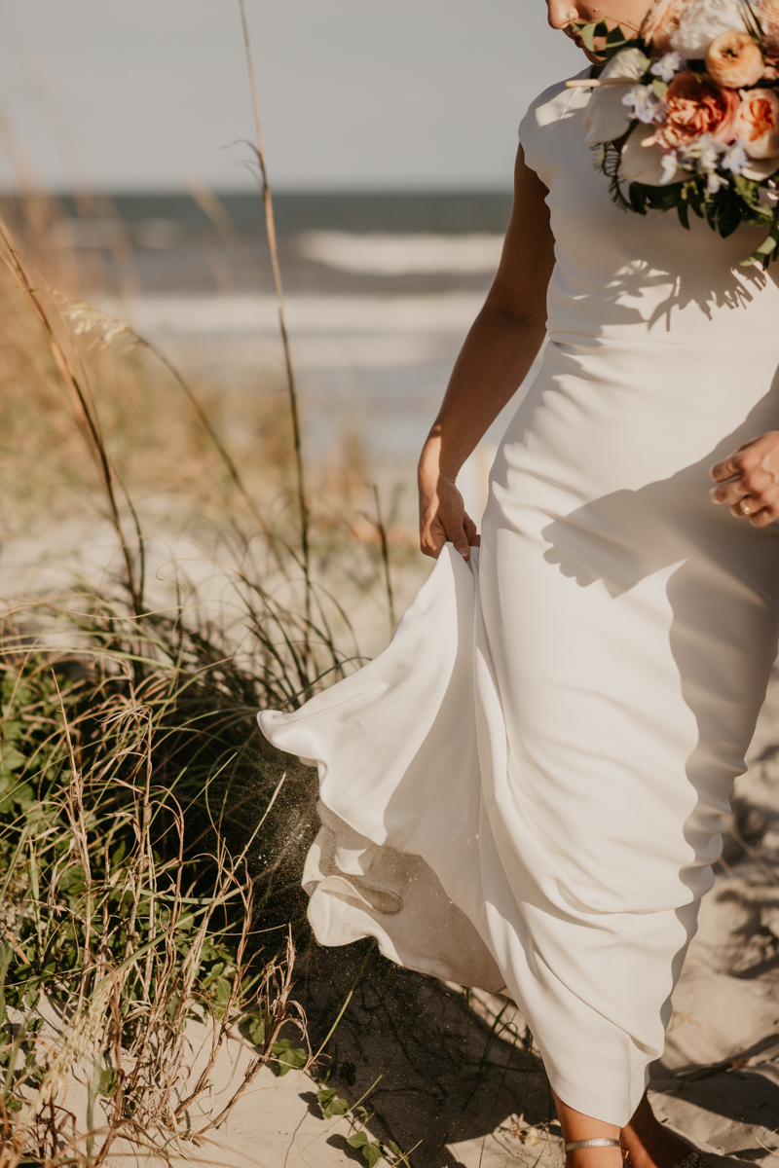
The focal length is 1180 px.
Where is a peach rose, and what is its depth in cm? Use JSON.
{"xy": [697, 111], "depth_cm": 131.1}
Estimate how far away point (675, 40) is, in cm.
132.7
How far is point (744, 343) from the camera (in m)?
1.445
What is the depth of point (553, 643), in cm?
151.5
